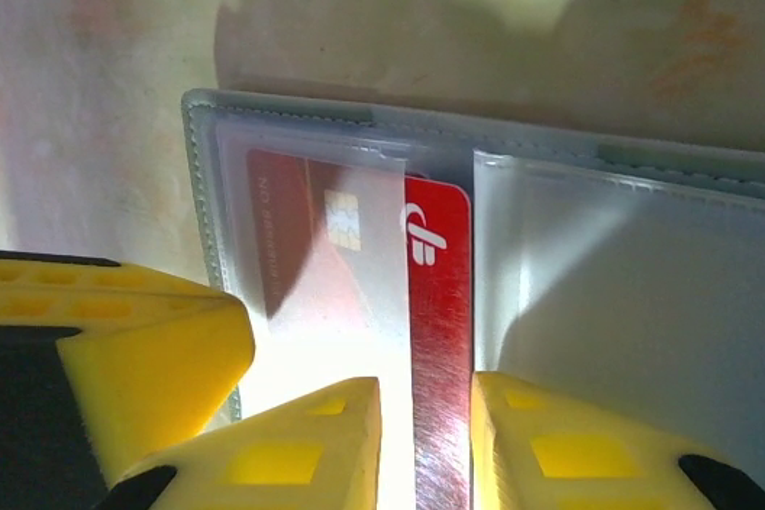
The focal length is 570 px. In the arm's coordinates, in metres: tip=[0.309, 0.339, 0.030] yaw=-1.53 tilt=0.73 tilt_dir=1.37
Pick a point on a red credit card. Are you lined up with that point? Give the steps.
Red credit card: at (438, 226)
Spot straight below the gripper: (475, 362)
Offset right in the picture ≈ -0.007 m
Offset up in the picture ≈ 0.025 m
Picture right, in the arm's axes = (cos(yaw), sin(yaw)) = (cos(-1.53), sin(-1.53)) = (0.041, -0.999)
Picture up, in the arm's axes = (-sin(yaw), cos(yaw)) = (0.999, 0.041)
Move = offset right × picture right + offset up × picture up = -0.007 × (0.041, -0.999) + 0.025 × (0.999, 0.041) = (0.025, 0.008) m
Goal = tip + move = (0.309, 0.339) + (0.025, 0.008) = (0.334, 0.347) m
Distance to move = √(0.025² + 0.008²) = 0.026 m
Lined up (within 0.02 m)? 0.026 ≥ 0.02, so no
